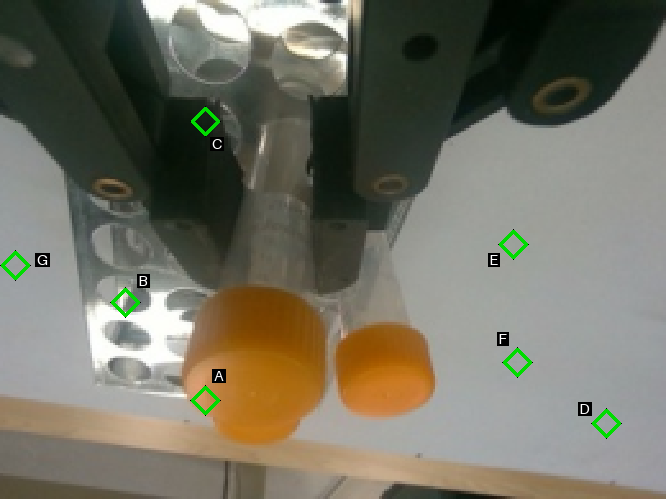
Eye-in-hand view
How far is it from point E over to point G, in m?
0.275 metres.

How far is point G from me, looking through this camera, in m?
0.247 metres.

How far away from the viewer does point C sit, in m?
0.082 metres.

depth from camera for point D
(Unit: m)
0.366 metres.

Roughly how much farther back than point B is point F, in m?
0.152 metres.

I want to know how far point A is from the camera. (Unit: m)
0.068 metres.

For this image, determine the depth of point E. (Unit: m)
0.244 metres.

